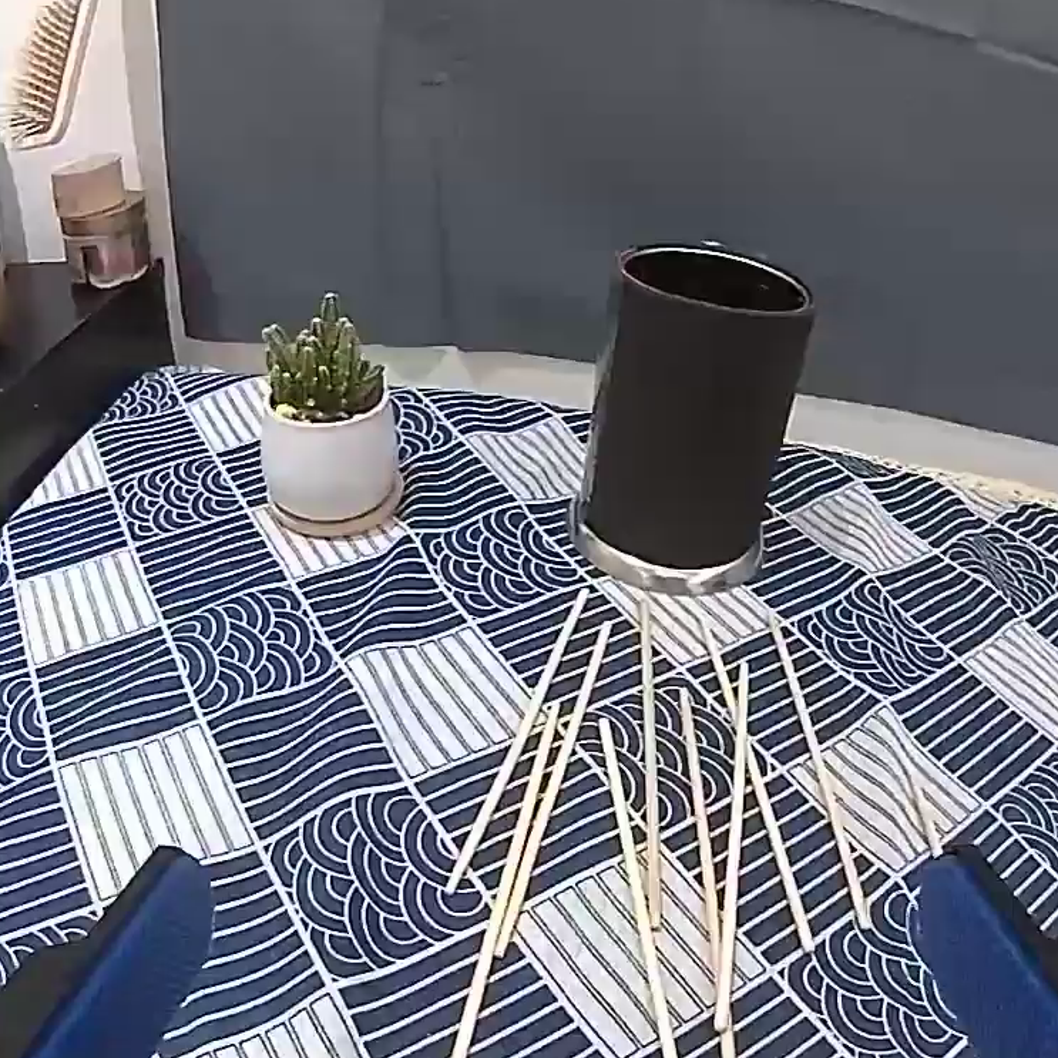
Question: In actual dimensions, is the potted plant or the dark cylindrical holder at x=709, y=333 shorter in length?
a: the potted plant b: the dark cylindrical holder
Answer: a

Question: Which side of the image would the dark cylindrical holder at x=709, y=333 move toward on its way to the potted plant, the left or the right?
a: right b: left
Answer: b

